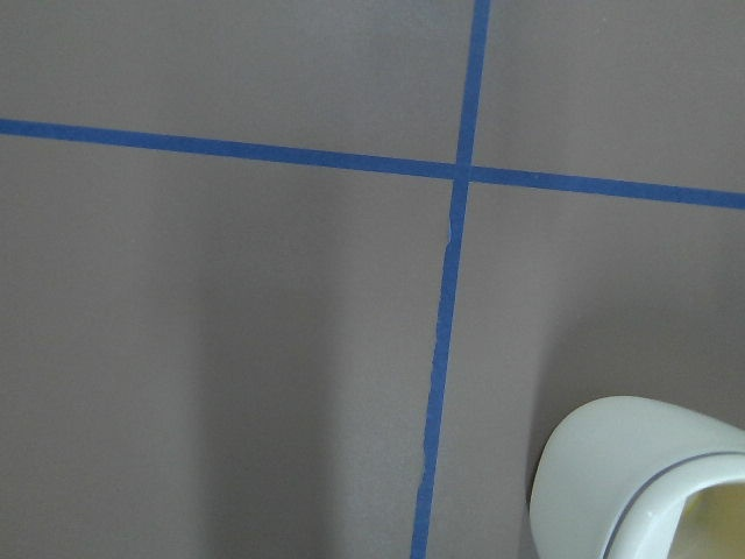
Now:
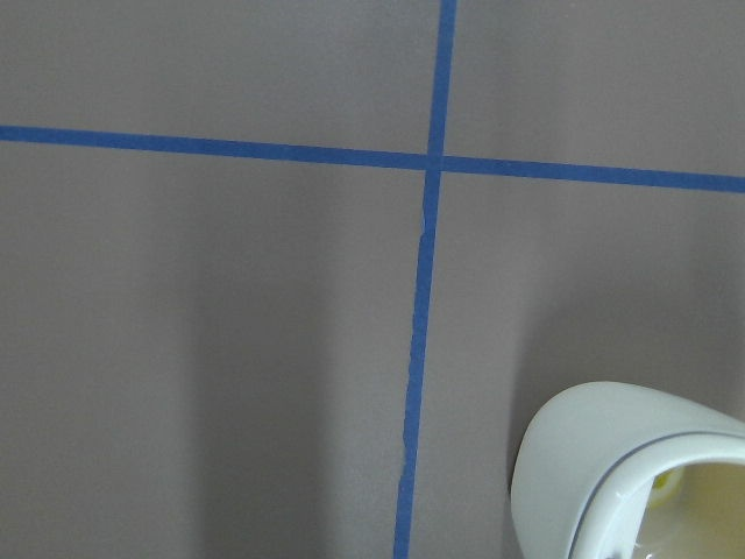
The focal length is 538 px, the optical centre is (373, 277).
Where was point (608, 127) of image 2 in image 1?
[636, 142]
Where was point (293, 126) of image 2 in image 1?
[322, 132]
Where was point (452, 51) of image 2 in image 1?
[483, 62]
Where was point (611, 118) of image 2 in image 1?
[640, 133]
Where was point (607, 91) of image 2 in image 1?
[636, 106]
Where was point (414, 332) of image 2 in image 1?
[437, 341]
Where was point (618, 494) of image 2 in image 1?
[650, 513]
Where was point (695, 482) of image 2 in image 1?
[713, 498]
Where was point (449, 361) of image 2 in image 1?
[471, 371]
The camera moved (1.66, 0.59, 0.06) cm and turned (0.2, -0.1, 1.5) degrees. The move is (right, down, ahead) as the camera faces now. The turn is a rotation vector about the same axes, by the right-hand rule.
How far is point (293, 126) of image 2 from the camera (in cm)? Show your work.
Same point in image 1: (322, 132)
Lens distortion: small
Corrected for the turn = (322, 132) rotated by (-0.2, 0.1, -1.5) degrees = (319, 135)
Disparity in x = 319 − 293 = 26 px
Pixels from centre = 319 − 373 = -54 px
Depth = (focal length × move right − pixels from centre × move ahead) ÷ disparity = (538 × 1.66 − (-54) × 0.06) ÷ 26 = (893.08 − (-3.24)) ÷ 26 = 896.32 ÷ 26 = 34.5 cm
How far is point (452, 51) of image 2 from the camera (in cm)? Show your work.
Same point in image 1: (483, 62)
Lens distortion: small
Corrected for the turn = (483, 62) rotated by (-0.2, 0.1, -1.5) degrees = (478, 61)
Disparity in x = 478 − 452 = 26 px
Pixels from centre = 478 − 373 = 105 px
Depth = (focal length × move right − pixels from centre × move ahead) ÷ disparity = (538 × 1.66 − 105 × 0.06) ÷ 26 = (893.08 − 6.3) ÷ 26 = 886.78 ÷ 26 = 34.1 cm
